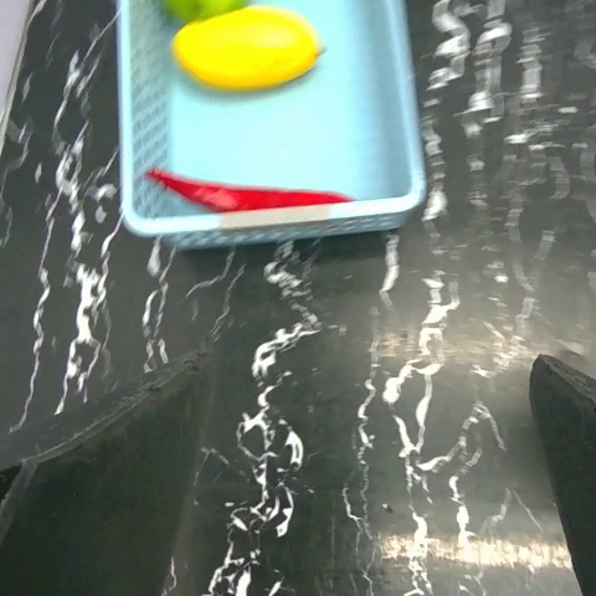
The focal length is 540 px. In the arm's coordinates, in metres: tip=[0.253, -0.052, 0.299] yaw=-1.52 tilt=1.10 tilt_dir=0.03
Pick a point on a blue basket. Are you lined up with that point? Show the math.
Blue basket: at (389, 124)
Going straight down, the gripper lands at: (359, 406)
Gap right in the image ≈ 0.022 m
Gap up in the image ≈ 0.233 m
Image right, in the arm's axes = (cos(yaw), sin(yaw)) = (cos(-1.52), sin(-1.52)) = (0.051, -0.999)
Image up, in the arm's axes = (-sin(yaw), cos(yaw)) = (0.999, 0.051)
Move = gap right · image right + gap up · image up = 0.022 · (0.051, -0.999) + 0.233 · (0.999, 0.051) = (0.234, -0.010) m
Goal = tip + move = (0.253, -0.052) + (0.234, -0.010) = (0.487, -0.062) m
Distance to move = √(0.234² + (-0.010)²) = 0.234 m
Lined up (within 0.02 m)? 0.234 ≥ 0.02, so no
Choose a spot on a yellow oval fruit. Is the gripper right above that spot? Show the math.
Yellow oval fruit: at (246, 47)
Going straight down, the gripper lands at: (359, 406)
Gap right in the image ≈ -0.097 m
Gap up in the image ≈ 0.285 m
Image right, in the arm's axes = (cos(yaw), sin(yaw)) = (cos(-1.52), sin(-1.52)) = (0.051, -0.999)
Image up, in the arm's axes = (-sin(yaw), cos(yaw)) = (0.999, 0.051)
Move = gap right · image right + gap up · image up = -0.097 · (0.051, -0.999) + 0.285 · (0.999, 0.051) = (0.280, 0.111) m
Goal = tip + move = (0.253, -0.052) + (0.280, 0.111) = (0.533, 0.059) m
Distance to move = √(0.280² + 0.111²) = 0.301 m
Lined up (within 0.02 m)? 0.301 ≥ 0.02, so no
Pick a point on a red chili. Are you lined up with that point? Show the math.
Red chili: at (240, 196)
Going straight down, the gripper lands at: (359, 406)
Gap right in the image ≈ -0.097 m
Gap up in the image ≈ 0.161 m
Image right, in the arm's axes = (cos(yaw), sin(yaw)) = (cos(-1.52), sin(-1.52)) = (0.051, -0.999)
Image up, in the arm's axes = (-sin(yaw), cos(yaw)) = (0.999, 0.051)
Move = gap right · image right + gap up · image up = -0.097 · (0.051, -0.999) + 0.161 · (0.999, 0.051) = (0.156, 0.105) m
Goal = tip + move = (0.253, -0.052) + (0.156, 0.105) = (0.409, 0.053) m
Distance to move = √(0.156² + 0.105²) = 0.188 m
Lined up (within 0.02 m)? 0.188 ≥ 0.02, so no
